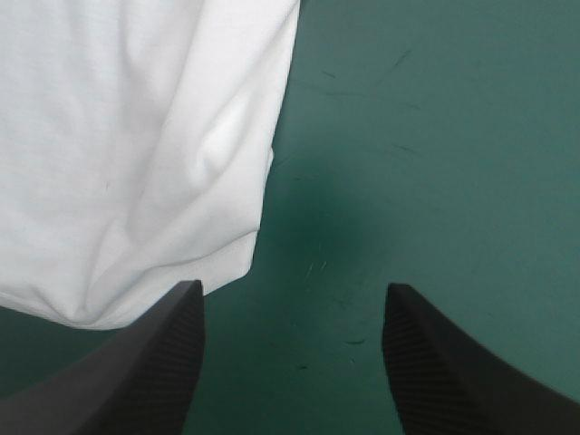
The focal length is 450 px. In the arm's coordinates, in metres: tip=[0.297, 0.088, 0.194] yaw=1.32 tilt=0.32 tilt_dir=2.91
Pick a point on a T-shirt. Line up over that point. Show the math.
T-shirt: pixel (140, 108)
Going straight down, the gripper lands at: (292, 248)
Offset right in the image ≈ -0.078 m
Offset up in the image ≈ 0.071 m
Image right, in the arm's axes = (cos(yaw), sin(yaw)) = (cos(1.32), sin(1.32)) = (0.248, 0.969)
Image up, in the arm's axes = (-sin(yaw), cos(yaw)) = (-0.969, 0.248)
Move = offset right × image right + offset up × image up = -0.078 × (0.248, 0.969) + 0.071 × (-0.969, 0.248) = (-0.088, -0.058) m
New position = tip + move = (0.297, 0.088) + (-0.088, -0.058) = (0.209, 0.030) m
Distance to move = √((-0.088)² + (-0.058)²) = 0.105 m
Lined up before the move (within 0.02 m)? 0.105 ≥ 0.02, so no
